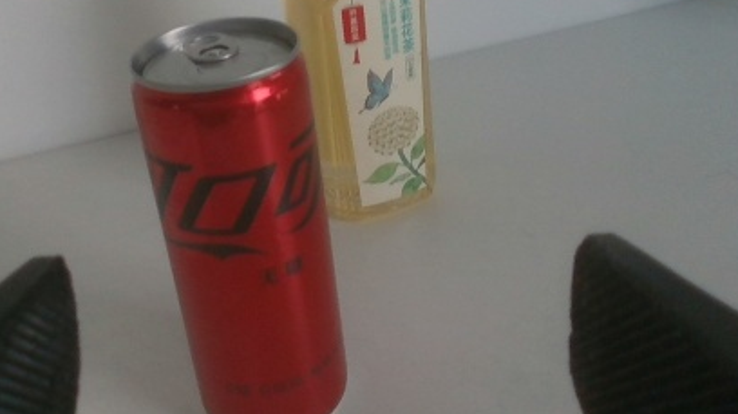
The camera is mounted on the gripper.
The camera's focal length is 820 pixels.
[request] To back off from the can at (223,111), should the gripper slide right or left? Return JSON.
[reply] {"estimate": "right"}
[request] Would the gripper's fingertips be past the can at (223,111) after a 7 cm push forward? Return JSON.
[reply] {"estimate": false}
